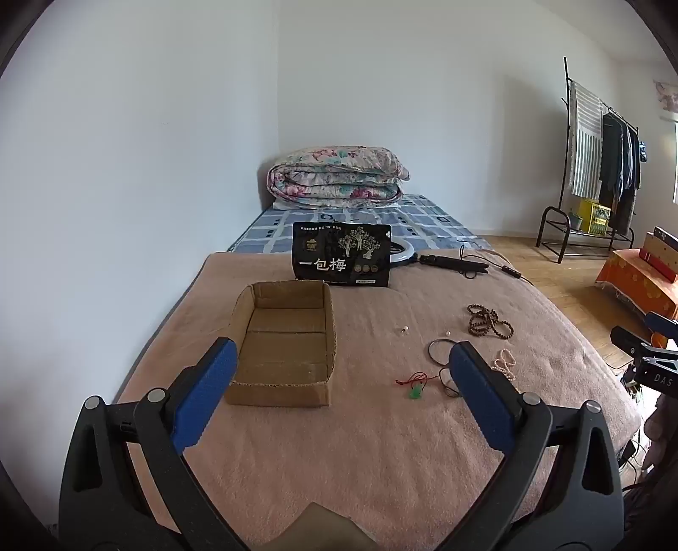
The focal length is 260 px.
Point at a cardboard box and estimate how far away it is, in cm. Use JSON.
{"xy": [281, 328], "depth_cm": 48.9}
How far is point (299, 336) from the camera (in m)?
0.47
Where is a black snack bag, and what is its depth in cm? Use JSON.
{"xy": [335, 251], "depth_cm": 62.6}
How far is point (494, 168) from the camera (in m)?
1.72
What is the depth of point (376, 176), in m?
1.30
